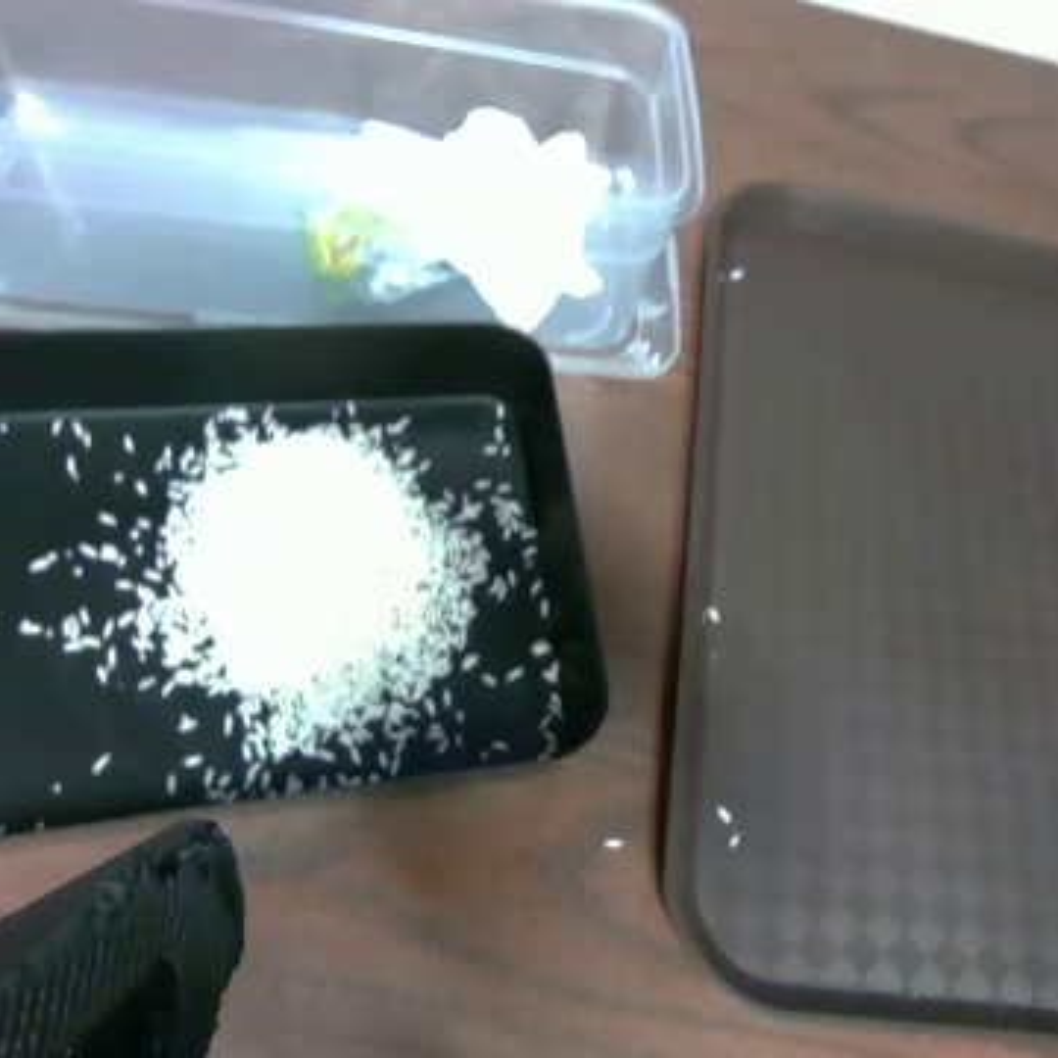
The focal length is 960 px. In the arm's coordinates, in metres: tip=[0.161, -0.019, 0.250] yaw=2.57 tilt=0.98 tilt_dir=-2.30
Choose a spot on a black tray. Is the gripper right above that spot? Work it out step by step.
Black tray: pixel (991, 659)
Spot straight below the gripper: (474, 1000)
Offset right in the picture ≈ 0.210 m
Offset up in the picture ≈ 0.140 m
Picture right, in the arm's axes = (cos(yaw), sin(yaw)) = (cos(2.57), sin(2.57)) = (-0.841, 0.541)
Picture up, in the arm's axes = (-sin(yaw), cos(yaw)) = (-0.541, -0.841)
Move = offset right × picture right + offset up × picture up = 0.210 × (-0.841, 0.541) + 0.140 × (-0.541, -0.841) = (-0.252, -0.004) m
Goal = tip + move = (0.161, -0.019) + (-0.252, -0.004) = (-0.091, -0.023) m
Distance to move = √((-0.252)² + (-0.004)²) = 0.252 m
Lined up (within 0.02 m)? 0.252 ≥ 0.02, so no
